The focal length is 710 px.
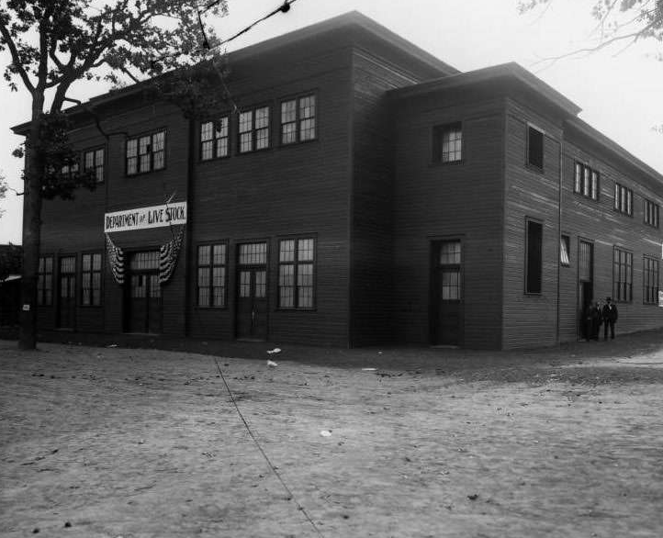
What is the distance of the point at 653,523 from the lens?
473 cm

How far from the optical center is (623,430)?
7964mm

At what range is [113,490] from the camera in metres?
5.89

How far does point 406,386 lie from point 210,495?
7.26m

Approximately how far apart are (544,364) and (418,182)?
26.5 feet

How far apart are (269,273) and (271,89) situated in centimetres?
604

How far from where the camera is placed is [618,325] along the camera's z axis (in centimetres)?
3140

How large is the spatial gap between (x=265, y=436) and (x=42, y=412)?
356 cm

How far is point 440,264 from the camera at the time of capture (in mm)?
21838

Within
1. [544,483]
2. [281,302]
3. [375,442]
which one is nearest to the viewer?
[544,483]

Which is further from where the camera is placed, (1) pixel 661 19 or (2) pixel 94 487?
(1) pixel 661 19

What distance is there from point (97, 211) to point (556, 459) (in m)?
27.7

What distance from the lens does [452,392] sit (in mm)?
11639

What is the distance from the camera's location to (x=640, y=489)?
5528 mm

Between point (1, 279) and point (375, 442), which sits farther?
point (1, 279)

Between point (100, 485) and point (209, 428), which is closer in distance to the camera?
point (100, 485)

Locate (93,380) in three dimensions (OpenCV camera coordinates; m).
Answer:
(-4.33, 2.03, 13.32)

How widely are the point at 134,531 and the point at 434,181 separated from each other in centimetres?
1809

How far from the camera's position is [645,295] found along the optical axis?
117 ft

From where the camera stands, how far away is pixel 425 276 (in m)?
21.8

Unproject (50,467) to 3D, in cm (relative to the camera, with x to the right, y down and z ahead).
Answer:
(-254, 180, 669)

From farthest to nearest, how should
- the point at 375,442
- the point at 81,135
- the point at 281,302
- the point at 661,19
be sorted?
the point at 81,135, the point at 281,302, the point at 661,19, the point at 375,442

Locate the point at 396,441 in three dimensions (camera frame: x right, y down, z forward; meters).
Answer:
(0.70, 1.85, 7.68)
